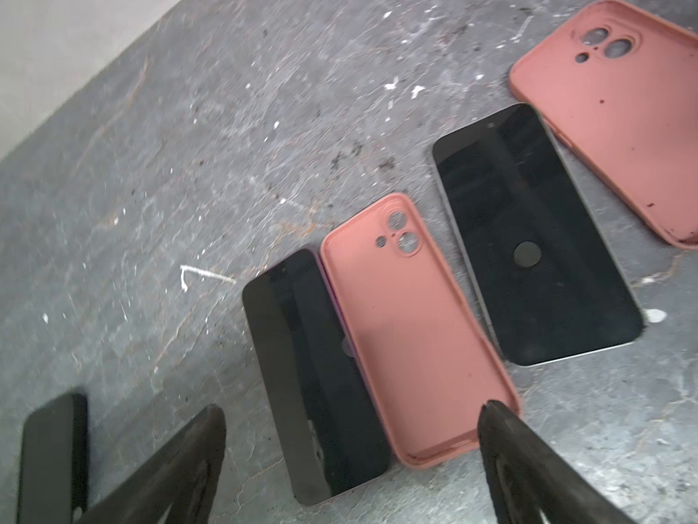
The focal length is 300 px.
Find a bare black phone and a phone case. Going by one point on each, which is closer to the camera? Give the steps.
Bare black phone: at (53, 462), depth ≈ 26.2 cm
Phone case: at (430, 365), depth ≈ 18.3 cm
Depths: 18.3 < 26.2
Closer to the camera: phone case
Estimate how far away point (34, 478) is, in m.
0.27
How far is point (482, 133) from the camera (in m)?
0.21
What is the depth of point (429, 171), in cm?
22.0
